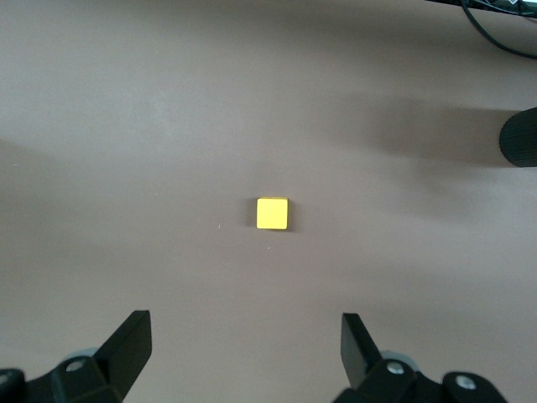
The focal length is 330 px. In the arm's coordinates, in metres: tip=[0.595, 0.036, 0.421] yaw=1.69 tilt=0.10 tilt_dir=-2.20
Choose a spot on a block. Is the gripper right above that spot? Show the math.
Block: at (272, 214)
Going straight down, the gripper lands at: (278, 228)
Gap right in the image: about -0.010 m
Gap up in the image: about 0.022 m
Image right, in the arm's axes = (cos(yaw), sin(yaw)) = (cos(1.69), sin(1.69)) = (-0.119, 0.993)
Image up, in the arm's axes = (-sin(yaw), cos(yaw)) = (-0.993, -0.119)
Move = gap right * image right + gap up * image up = -0.010 * (-0.119, 0.993) + 0.022 * (-0.993, -0.119) = (-0.021, -0.013) m
Target = tip + move = (0.595, 0.036) + (-0.021, -0.013) = (0.574, 0.023) m
Length of the move = sqrt((-0.021)^2 + (-0.013)^2) = 0.025 m
Lined up (within 0.02 m)? 0.025 >= 0.02, so no
